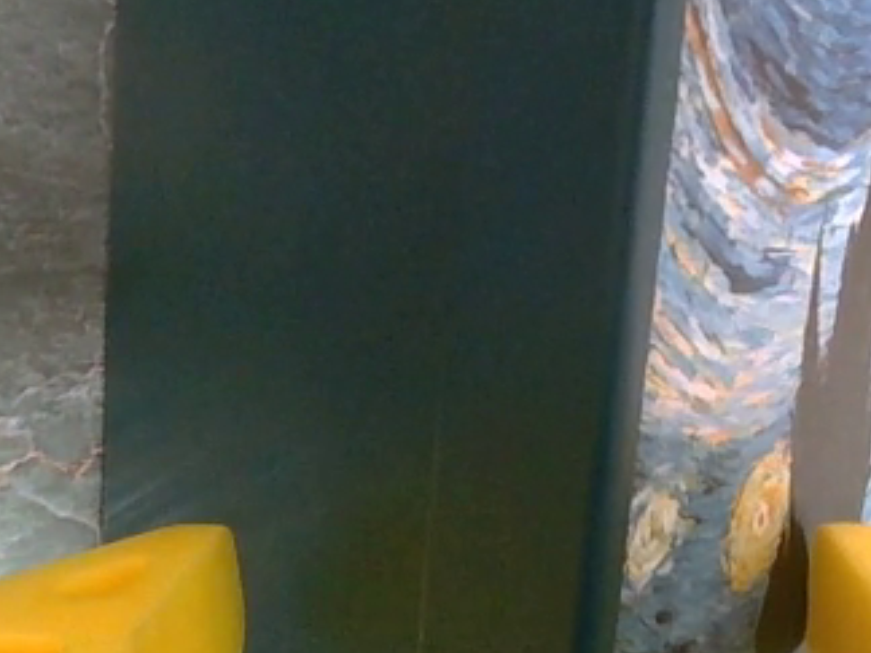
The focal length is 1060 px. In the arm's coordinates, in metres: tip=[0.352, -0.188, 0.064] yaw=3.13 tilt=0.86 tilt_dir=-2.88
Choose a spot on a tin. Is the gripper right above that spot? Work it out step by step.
Tin: pixel (385, 213)
Where the gripper would land: (516, 576)
Gap right in the image ≈ -0.008 m
Gap up in the image ≈ 0.034 m
Image right, in the arm's axes = (cos(yaw), sin(yaw)) = (cos(3.13), sin(3.13)) = (-1.000, 0.012)
Image up, in the arm's axes = (-sin(yaw), cos(yaw)) = (-0.012, -1.000)
Move = gap right * image right + gap up * image up = -0.008 * (-1.000, 0.012) + 0.034 * (-0.012, -1.000) = (0.008, -0.034) m
Target = tip + move = (0.352, -0.188) + (0.008, -0.034) = (0.360, -0.222) m
Distance to move = sqrt(0.008^2 + (-0.034)^2) = 0.035 m
Lined up (within 0.02 m)? 0.035 >= 0.02, so no
